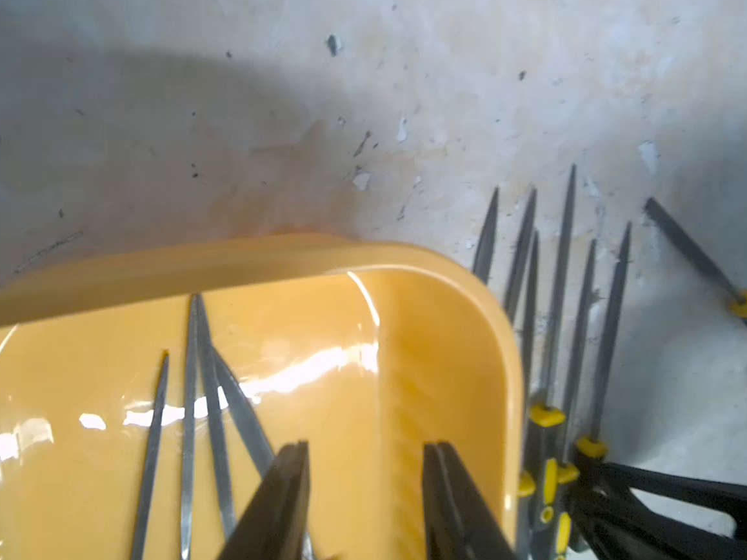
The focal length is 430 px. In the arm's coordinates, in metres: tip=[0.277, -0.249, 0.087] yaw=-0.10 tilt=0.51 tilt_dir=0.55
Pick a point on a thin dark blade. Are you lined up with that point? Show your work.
Thin dark blade: at (674, 231)
Where the gripper would land: (377, 463)
Error right in the image: about 0.217 m
Error up in the image: about 0.019 m
Image right, in the arm's axes = (cos(yaw), sin(yaw)) = (cos(-0.10), sin(-0.10)) = (0.995, -0.100)
Image up, in the arm's axes = (-sin(yaw), cos(yaw)) = (0.100, 0.995)
Move = error right * image right + error up * image up = 0.217 * (0.995, -0.100) + 0.019 * (0.100, 0.995) = (0.218, -0.003) m
Goal = tip + move = (0.277, -0.249) + (0.218, -0.003) = (0.495, -0.252) m
Distance to move = sqrt(0.218^2 + (-0.003)^2) = 0.218 m
Lined up (within 0.02 m)? 0.218 >= 0.02, so no
